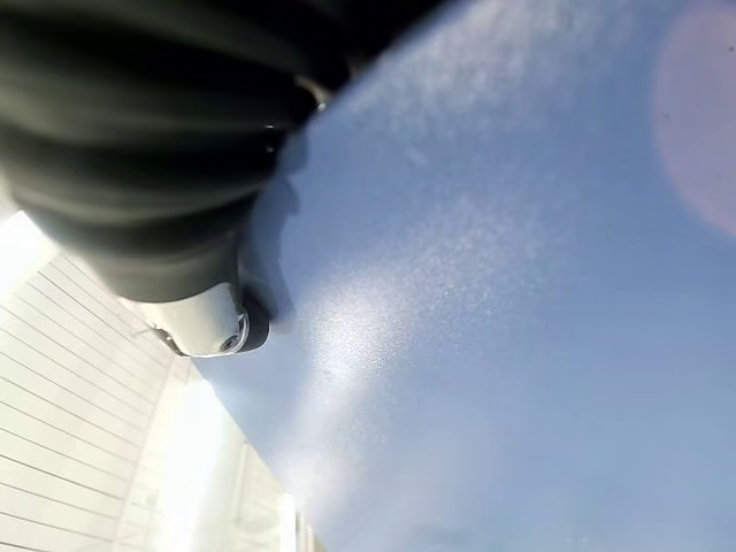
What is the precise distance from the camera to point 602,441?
0.309 ft

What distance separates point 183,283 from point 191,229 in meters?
0.01

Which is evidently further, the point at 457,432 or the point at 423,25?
the point at 457,432

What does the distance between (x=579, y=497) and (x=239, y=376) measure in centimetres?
12.1

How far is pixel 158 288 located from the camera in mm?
82

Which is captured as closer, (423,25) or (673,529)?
(423,25)

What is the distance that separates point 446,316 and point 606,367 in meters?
0.04

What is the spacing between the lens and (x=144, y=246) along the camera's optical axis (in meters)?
0.07

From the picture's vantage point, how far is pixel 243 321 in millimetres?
100

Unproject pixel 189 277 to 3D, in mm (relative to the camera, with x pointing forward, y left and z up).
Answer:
(80, 35, 4)

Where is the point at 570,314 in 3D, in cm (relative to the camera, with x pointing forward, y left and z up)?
(7.4, -4.5, -0.4)

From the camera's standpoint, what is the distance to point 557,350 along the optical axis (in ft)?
0.27

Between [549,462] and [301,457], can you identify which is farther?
[301,457]

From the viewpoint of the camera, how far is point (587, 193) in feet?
0.20

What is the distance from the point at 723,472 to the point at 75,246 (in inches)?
5.64

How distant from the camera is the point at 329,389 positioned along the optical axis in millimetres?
119

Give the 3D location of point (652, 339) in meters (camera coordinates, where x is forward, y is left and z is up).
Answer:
(0.067, -0.057, -0.008)

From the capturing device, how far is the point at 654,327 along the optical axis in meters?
0.07

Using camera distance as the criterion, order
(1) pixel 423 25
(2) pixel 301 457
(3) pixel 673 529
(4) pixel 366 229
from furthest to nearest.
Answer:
(2) pixel 301 457 > (3) pixel 673 529 > (4) pixel 366 229 > (1) pixel 423 25

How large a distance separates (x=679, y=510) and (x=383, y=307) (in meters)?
0.09

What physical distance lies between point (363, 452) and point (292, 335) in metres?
0.06

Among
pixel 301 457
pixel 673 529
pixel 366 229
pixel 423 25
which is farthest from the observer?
pixel 301 457

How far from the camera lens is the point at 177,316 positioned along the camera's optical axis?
9.0cm
